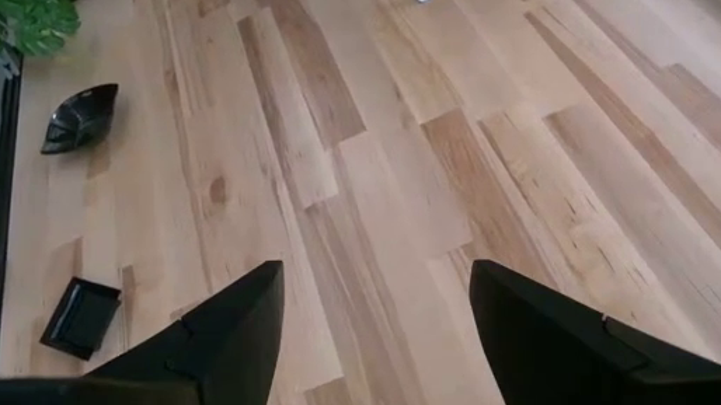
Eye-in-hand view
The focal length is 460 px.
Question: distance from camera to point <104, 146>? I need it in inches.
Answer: 19.8 inches

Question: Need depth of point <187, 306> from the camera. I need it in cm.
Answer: 38.5 centimeters

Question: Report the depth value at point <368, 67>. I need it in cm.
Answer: 45.2 centimeters

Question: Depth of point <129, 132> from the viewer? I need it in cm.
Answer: 50.2 centimeters

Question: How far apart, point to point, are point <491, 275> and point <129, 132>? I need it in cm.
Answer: 50.6 centimeters

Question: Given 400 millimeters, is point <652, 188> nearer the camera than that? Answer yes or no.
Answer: yes

